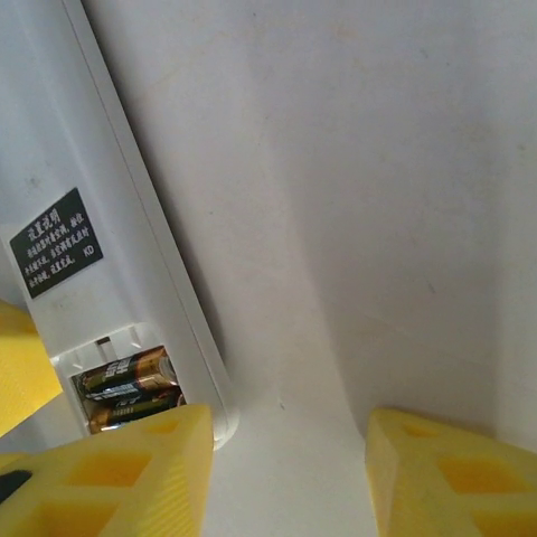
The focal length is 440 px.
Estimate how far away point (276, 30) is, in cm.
8.3
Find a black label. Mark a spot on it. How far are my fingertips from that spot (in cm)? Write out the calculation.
Where the fingertips would meet: at (290, 425), depth: about 9.4 cm
Black label: at (58, 245), depth: about 10.5 cm
Ahead = object depth - fingertip depth = 10.5 - 9.4 = 1.1 cm
Right of the fingertips: about -5.5 cm
Down from the fingertips: about -3.9 cm
Straight-line distance = sqrt(ahead^2 + right^2 + down^2) = sqrt(1.1^2 + (-5.5)^2 + (-3.9)^2) = 6.8 cm
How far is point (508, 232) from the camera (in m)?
0.070
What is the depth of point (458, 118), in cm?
7.0
